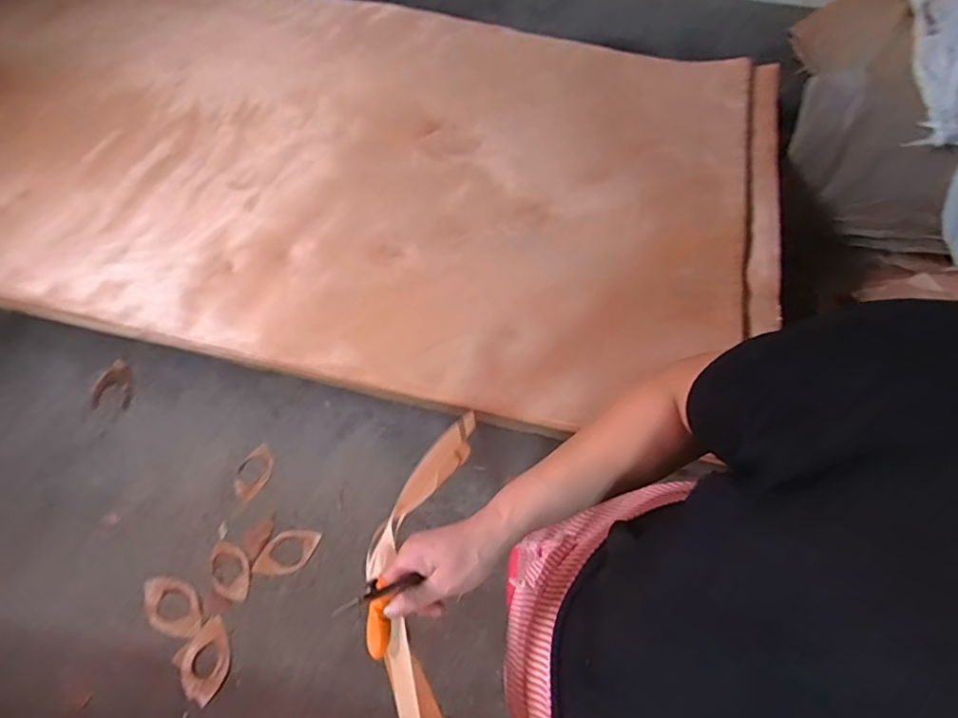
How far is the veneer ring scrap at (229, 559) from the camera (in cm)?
132.1
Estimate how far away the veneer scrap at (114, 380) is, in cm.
156.2
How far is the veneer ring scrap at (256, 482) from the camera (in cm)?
143.6
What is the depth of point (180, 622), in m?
1.28
